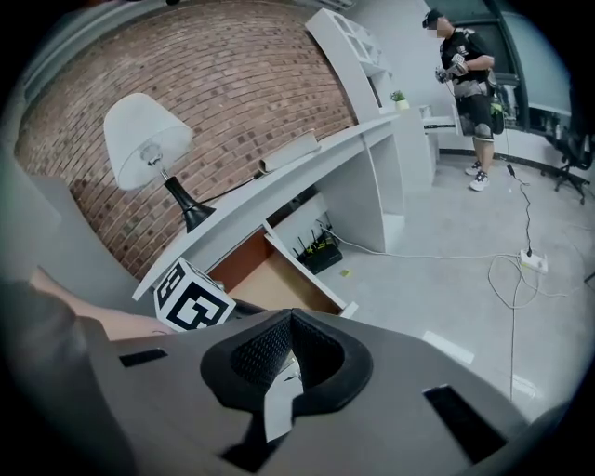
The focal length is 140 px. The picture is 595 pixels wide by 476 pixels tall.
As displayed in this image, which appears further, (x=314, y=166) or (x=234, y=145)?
(x=234, y=145)

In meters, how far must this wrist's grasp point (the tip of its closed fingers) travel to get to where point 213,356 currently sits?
0.07

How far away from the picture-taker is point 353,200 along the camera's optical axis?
74.1 centimetres

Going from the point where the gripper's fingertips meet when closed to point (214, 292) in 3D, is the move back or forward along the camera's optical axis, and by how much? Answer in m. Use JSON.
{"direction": "forward", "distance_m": 0.024}

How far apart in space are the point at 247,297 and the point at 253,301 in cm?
2.3

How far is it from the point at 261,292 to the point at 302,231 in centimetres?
65.0

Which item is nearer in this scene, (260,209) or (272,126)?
(260,209)

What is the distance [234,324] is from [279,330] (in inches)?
1.13

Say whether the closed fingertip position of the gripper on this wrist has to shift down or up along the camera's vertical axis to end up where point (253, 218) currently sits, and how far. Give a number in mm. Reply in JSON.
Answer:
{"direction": "up", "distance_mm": 101}

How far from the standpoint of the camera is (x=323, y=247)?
42.08 inches

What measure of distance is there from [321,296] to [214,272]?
0.964 feet

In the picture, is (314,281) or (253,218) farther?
(253,218)

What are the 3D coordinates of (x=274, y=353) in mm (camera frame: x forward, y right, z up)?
(75, -13, -74)

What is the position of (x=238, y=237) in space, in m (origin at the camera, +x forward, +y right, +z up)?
(0.331, -0.140, 0.002)

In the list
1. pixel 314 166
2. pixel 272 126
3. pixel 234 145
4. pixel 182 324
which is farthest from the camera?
pixel 272 126

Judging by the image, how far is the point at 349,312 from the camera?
0.660 feet

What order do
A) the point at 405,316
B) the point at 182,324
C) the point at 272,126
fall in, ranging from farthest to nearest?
1. the point at 272,126
2. the point at 405,316
3. the point at 182,324

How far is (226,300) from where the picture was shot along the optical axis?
0.14 m

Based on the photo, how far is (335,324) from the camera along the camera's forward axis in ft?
0.25

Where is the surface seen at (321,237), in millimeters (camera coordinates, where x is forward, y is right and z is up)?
(1115, 204, 5)

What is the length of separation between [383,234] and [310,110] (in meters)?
1.06

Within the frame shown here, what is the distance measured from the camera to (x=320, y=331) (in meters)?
0.07

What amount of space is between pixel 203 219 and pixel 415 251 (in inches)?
41.24

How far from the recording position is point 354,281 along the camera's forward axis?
0.80 metres

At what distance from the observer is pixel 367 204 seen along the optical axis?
0.68 m

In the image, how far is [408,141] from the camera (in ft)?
2.79

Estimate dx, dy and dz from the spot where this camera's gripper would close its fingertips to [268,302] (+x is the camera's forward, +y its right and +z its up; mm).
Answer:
(283, -74, -137)
